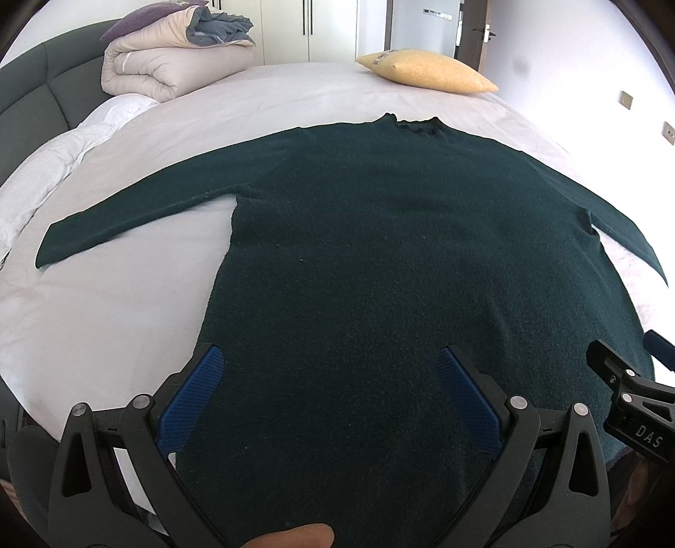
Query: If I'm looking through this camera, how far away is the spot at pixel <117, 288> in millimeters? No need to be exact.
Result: 179 millimeters.
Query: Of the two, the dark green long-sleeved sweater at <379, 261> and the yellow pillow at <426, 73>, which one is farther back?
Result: The yellow pillow.
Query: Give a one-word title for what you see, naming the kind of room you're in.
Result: Bedroom
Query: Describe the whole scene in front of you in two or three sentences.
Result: A dark green long-sleeved top is spread out on a bed with a pale cover, its sleeves stretched to either side. Folded bedding is piled near the dark padded headboard on the left, and a yellow pillow lies towards the far edge of the bed. White cupboards and an open door are in the background.
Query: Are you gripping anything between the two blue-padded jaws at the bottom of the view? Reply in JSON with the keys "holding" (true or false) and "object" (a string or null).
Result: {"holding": false, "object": null}
